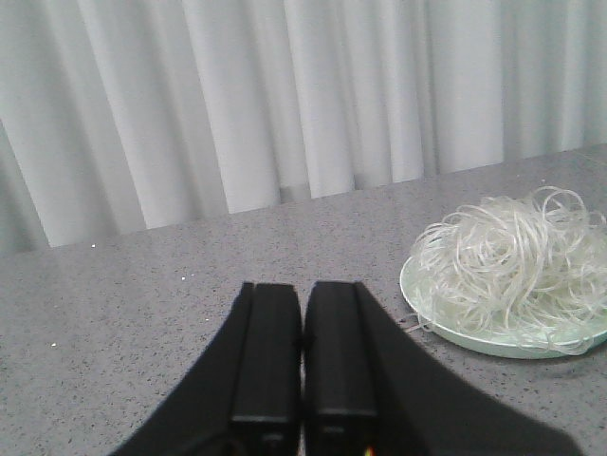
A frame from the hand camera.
Measured from the camera, the surface at 529,370 is 34 cm away.
The surface at 26,430 has a depth from the camera of 36 cm.
Of the surface at 418,412 and the surface at 306,66, the more distant from the viewpoint is the surface at 306,66.
The photo places the surface at 110,424 at a depth of 36 cm.
The surface at 578,324 is at a depth of 34 cm.
Relative to the camera, the surface at 168,264 sits at a depth of 60 cm.
